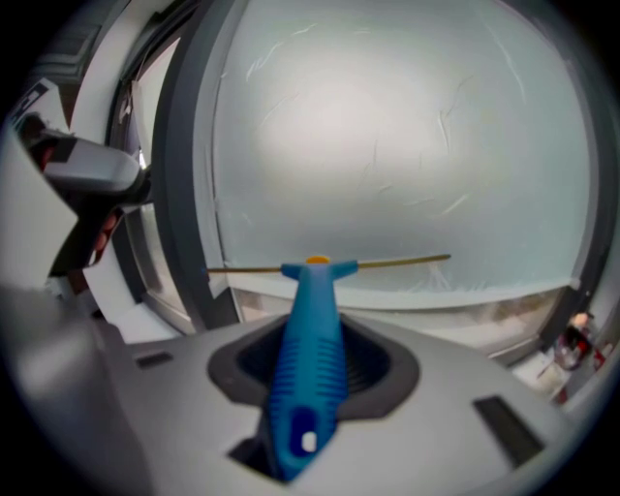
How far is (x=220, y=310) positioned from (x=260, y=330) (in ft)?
1.24

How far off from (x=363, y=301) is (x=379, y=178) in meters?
0.25

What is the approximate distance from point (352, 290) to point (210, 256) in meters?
0.34

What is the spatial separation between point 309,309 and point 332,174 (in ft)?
0.73

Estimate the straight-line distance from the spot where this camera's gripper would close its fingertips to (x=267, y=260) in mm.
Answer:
237

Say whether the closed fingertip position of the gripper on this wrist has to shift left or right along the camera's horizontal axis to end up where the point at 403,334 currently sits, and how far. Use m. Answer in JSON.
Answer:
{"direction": "right", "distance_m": 0.056}

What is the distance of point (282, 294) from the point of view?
1.125 ft

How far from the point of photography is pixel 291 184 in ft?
0.85

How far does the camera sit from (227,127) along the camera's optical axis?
0.24 meters

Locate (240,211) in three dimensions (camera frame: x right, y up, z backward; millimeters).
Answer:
(-161, 73, -300)

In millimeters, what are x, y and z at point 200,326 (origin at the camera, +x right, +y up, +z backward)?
(-299, -219, -297)

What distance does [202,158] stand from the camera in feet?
0.82

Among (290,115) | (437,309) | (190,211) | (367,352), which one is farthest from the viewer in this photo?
(437,309)

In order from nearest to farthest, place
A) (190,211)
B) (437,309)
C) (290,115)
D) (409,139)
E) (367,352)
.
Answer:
(367,352)
(409,139)
(290,115)
(190,211)
(437,309)

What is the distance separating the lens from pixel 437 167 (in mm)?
191

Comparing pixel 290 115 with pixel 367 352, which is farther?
pixel 290 115

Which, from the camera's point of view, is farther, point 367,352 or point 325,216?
point 325,216

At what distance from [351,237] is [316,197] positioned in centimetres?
9.9

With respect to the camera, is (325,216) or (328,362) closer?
(328,362)

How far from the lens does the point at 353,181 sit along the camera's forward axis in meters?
0.23

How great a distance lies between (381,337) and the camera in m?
0.07

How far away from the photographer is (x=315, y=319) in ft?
0.28

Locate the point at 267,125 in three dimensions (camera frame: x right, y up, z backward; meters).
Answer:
(-0.088, 0.232, -0.230)

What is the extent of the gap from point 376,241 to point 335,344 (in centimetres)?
21.9

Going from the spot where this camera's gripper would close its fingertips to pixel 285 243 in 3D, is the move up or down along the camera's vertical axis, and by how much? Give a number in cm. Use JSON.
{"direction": "up", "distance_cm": 5.5}

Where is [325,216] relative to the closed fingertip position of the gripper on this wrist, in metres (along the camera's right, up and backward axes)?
(0.031, 0.105, -0.158)

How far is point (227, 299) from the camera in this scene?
374 mm
